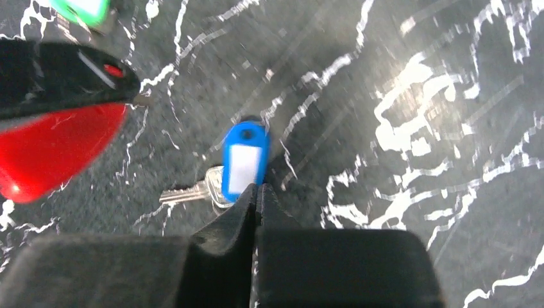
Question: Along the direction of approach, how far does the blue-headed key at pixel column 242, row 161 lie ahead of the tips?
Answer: 0.009 m

